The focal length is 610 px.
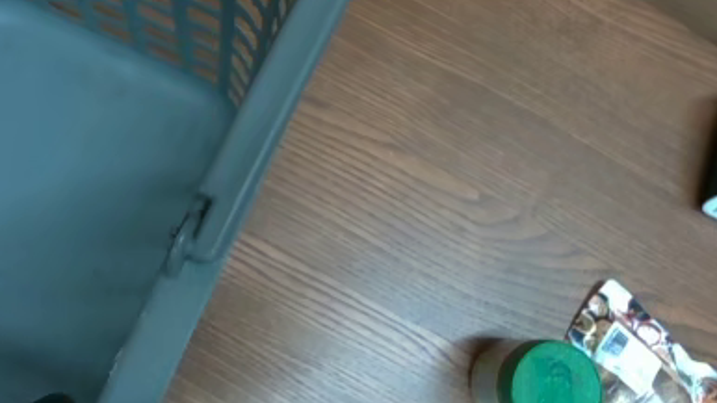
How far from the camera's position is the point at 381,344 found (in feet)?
1.524

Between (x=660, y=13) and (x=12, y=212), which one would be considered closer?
(x=12, y=212)

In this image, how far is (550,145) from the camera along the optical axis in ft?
1.708

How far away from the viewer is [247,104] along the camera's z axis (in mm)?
203

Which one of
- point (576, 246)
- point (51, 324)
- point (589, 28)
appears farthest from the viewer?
point (589, 28)

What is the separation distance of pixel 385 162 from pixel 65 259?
0.246 m

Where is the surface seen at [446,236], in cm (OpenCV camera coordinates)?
(7.2, 2.9, 49.0)

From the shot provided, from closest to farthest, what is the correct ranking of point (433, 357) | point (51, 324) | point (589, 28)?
1. point (51, 324)
2. point (433, 357)
3. point (589, 28)

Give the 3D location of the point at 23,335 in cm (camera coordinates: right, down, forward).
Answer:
(-22.5, 9.0, 41.5)

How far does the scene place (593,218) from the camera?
512 mm

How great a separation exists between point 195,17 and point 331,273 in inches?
8.15

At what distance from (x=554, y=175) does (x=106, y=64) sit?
36.9 centimetres

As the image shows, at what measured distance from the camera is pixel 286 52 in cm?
20.8

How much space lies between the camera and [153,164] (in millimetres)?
451

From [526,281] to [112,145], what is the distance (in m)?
0.338

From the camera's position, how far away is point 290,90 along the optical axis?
0.674 feet

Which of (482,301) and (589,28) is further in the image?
(589,28)

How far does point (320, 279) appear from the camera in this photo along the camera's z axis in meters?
0.468

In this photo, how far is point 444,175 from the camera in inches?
19.70

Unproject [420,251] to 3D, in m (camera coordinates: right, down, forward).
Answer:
(0.051, 0.041, 0.484)

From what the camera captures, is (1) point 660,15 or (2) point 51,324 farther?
(1) point 660,15

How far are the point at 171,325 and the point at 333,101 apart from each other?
33.5cm

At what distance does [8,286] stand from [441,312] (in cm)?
31.1
